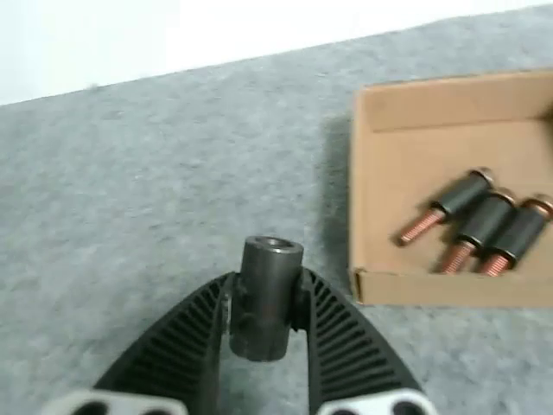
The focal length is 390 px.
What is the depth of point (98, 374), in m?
0.227
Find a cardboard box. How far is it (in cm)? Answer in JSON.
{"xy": [406, 164], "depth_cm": 28.2}
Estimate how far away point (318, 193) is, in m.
0.284
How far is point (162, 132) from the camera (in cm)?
37.2
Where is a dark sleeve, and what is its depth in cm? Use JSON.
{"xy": [266, 302], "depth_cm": 11.8}
